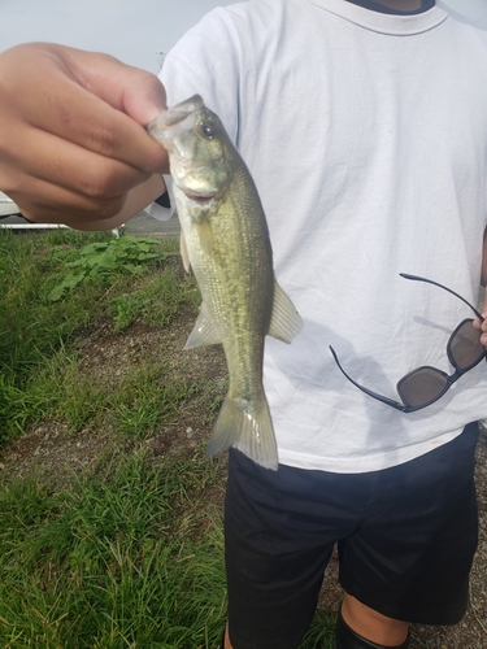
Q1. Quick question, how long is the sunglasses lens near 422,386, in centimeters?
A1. 6 cm

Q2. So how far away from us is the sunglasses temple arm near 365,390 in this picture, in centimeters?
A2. 73 cm

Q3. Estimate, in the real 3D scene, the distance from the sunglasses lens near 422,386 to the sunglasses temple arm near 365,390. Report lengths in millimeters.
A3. 66 mm

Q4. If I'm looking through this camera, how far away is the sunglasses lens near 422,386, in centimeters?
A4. 73 cm

